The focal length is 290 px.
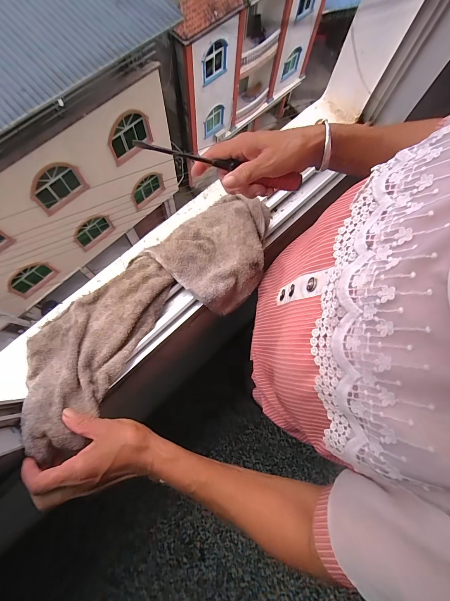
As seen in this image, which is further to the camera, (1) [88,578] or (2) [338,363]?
(1) [88,578]

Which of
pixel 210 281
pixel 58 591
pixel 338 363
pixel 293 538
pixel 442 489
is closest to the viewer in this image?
pixel 442 489

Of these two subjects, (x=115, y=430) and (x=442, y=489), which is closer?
(x=442, y=489)

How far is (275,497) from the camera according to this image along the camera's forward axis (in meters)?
0.313

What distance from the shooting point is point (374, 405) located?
0.197 meters

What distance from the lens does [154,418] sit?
112.8 centimetres

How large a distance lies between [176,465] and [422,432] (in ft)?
0.829

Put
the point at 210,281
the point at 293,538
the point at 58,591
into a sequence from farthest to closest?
1. the point at 58,591
2. the point at 210,281
3. the point at 293,538

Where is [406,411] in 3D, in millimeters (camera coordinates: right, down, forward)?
(113, 69, 178)

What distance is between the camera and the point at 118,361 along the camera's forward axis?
39.4 centimetres

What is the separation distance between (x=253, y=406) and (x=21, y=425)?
1024mm

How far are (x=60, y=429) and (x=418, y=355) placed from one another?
0.363 metres

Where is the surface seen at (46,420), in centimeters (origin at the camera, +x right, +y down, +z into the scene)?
(-20.6, 13.8, 32.9)

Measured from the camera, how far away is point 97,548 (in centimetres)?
103.9

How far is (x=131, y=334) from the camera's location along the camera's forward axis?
1.348 ft

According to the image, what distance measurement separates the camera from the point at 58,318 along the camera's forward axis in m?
0.446

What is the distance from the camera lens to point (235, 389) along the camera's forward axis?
1245mm

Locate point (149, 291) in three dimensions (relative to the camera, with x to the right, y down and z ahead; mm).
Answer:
(-112, -13, 422)

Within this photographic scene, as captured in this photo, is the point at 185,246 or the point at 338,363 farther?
the point at 185,246

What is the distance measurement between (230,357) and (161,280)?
876 mm

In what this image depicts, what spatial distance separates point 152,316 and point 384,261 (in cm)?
31.4

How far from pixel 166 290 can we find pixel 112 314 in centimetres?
8.6

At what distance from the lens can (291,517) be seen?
0.984 feet
